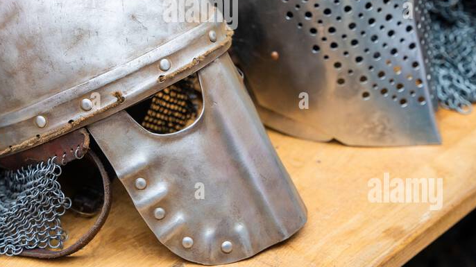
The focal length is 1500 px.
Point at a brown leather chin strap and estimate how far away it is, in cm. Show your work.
Position in the image: (62, 158)
Endpoints: (57, 138), (75, 251)
Size in pixels = √((75 − 57)² + (251 − 138)²) = 114 px
Actual size ≈ 8.0 cm
Depth = focal length × actual size ÷ size in pixels = 1500 × 8.0 ÷ 114 = 105.3 cm
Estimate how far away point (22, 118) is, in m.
1.04
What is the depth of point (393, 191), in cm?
115.0
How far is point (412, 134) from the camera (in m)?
1.21
